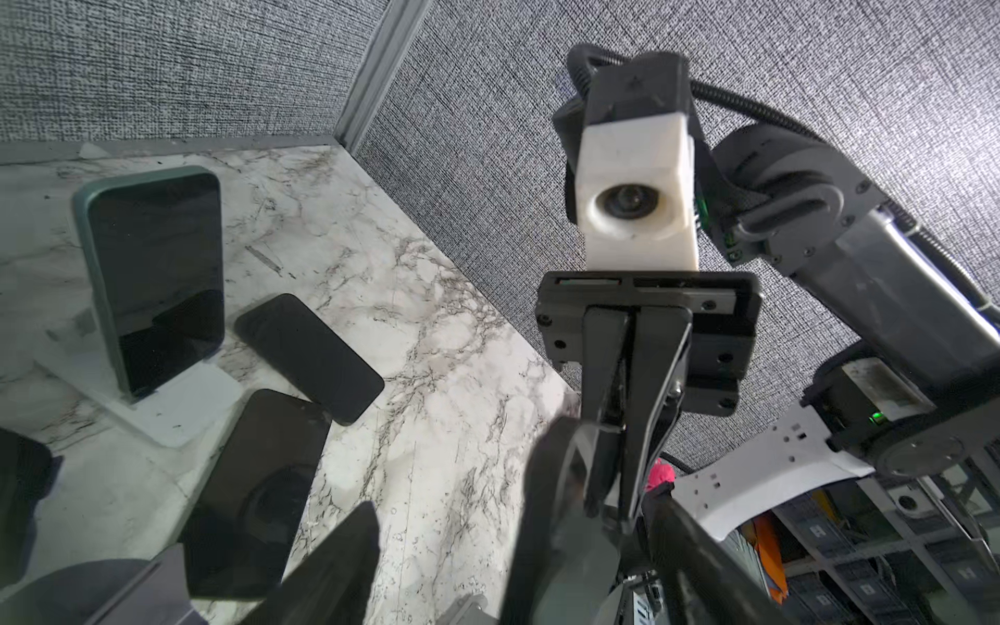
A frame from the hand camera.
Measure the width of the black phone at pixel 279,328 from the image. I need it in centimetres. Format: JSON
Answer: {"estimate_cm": 6.6}
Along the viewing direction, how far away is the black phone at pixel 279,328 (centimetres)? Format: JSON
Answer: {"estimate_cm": 36.1}
